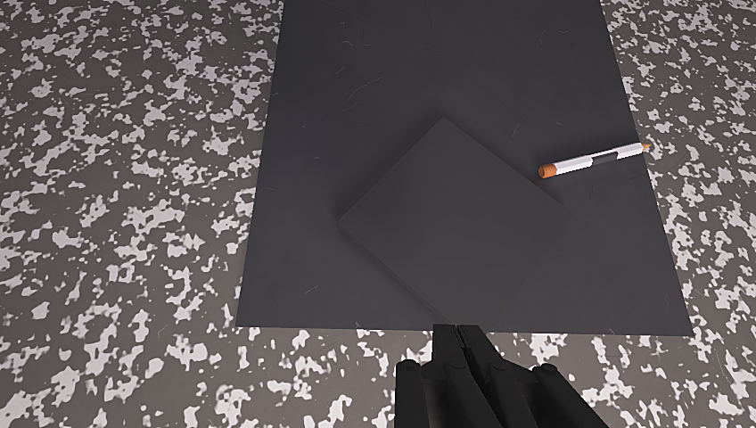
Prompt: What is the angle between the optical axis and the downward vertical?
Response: Approx. 22 degrees

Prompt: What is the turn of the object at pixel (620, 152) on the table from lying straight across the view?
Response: Approx. 16 degrees

